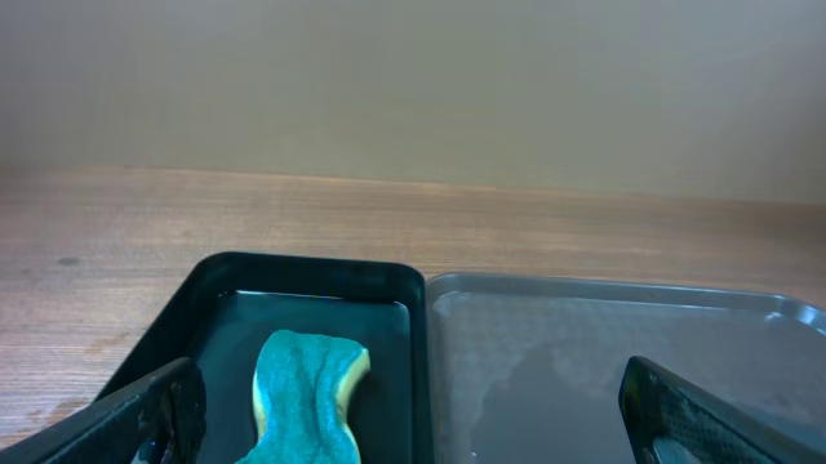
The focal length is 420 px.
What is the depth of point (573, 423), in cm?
28.4
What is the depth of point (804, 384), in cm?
33.6
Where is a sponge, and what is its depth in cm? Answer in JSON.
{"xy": [311, 367], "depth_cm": 26.5}
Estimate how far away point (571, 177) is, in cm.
64.2
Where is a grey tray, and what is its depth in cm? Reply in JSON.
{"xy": [537, 337], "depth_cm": 35.5}
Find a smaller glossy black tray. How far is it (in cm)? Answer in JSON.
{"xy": [248, 295], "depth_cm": 36.1}
